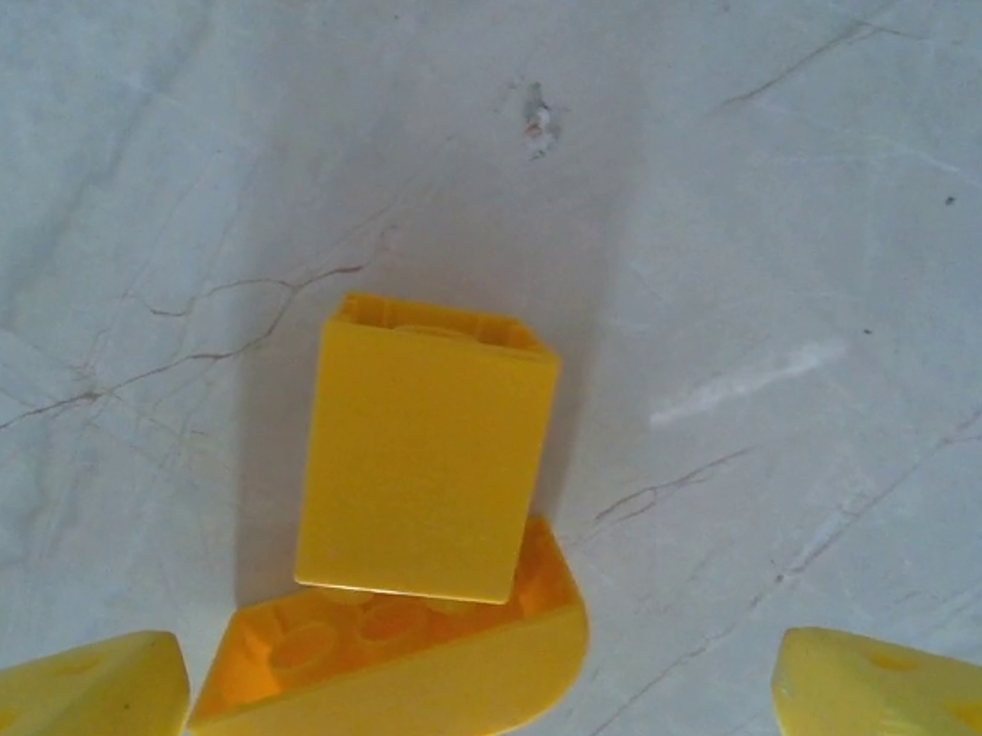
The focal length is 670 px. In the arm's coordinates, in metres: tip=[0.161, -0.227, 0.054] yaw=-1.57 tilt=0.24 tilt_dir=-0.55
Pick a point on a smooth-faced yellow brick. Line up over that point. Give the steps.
Smooth-faced yellow brick: at (427, 448)
Going straight down, the gripper lands at: (471, 631)
Gap right in the picture ≈ -0.006 m
Gap up in the picture ≈ 0.030 m
Picture right, in the arm's axes = (cos(yaw), sin(yaw)) = (cos(-1.57), sin(-1.57)) = (0.001, -1.000)
Picture up, in the arm's axes = (-sin(yaw), cos(yaw)) = (1.000, 0.001)
Move = gap right × picture right + gap up × picture up = -0.006 × (0.001, -1.000) + 0.030 × (1.000, 0.001) = (0.030, 0.006) m
Target = tip + move = (0.161, -0.227) + (0.030, 0.006) = (0.191, -0.221) m
Length of the move = √(0.030² + 0.006²) = 0.031 m
Lined up already (within 0.02 m)? 0.031 ≥ 0.02, so no
